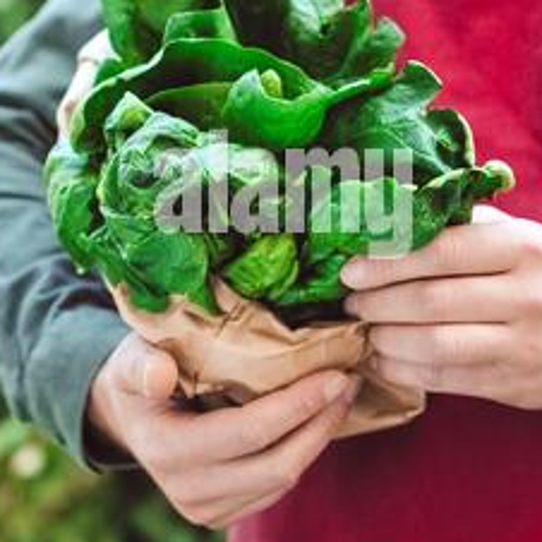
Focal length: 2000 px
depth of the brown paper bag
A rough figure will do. 1030 mm
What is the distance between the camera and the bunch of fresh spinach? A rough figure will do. 973 mm
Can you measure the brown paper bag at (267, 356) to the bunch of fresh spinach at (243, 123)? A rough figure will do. 131 mm
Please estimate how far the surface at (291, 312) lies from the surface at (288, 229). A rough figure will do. 79 mm
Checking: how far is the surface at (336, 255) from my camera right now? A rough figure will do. 993 mm
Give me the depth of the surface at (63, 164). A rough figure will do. 1038 mm
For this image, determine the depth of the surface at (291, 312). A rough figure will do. 1041 mm
